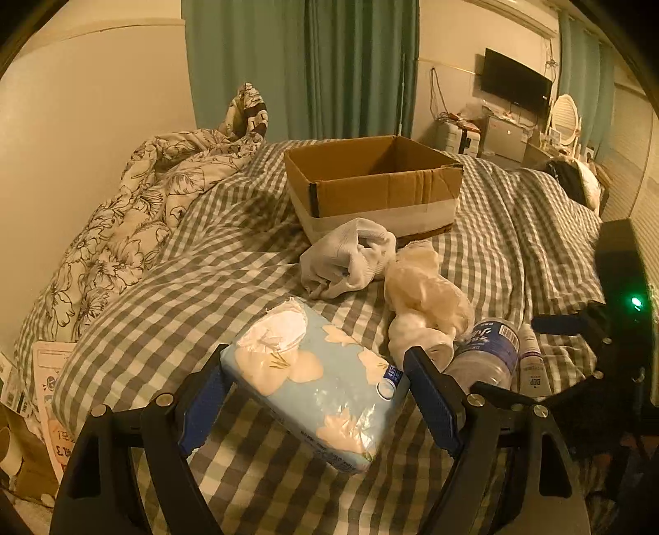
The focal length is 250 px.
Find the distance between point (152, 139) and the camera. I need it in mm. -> 419
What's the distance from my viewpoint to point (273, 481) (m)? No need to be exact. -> 0.10
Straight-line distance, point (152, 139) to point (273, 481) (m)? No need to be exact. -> 0.65
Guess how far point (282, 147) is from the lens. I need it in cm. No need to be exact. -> 63
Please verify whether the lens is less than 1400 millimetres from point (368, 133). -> nope
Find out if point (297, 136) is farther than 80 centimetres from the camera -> yep
